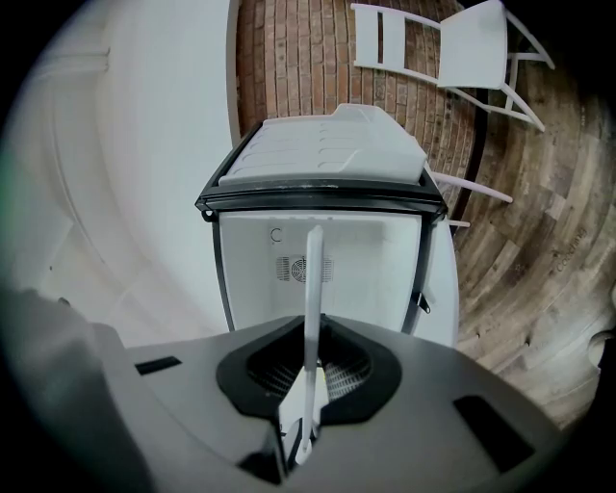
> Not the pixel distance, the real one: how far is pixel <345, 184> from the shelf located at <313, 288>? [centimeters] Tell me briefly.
The shelf located at <313, 288> lies at a distance from pixel <345, 184> of about 17.9 centimetres.
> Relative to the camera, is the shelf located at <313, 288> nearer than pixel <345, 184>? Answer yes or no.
yes
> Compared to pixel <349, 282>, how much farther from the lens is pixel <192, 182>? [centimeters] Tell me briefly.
Along the optical axis, pixel <192, 182> is offset behind pixel <349, 282> by 20.4 centimetres.
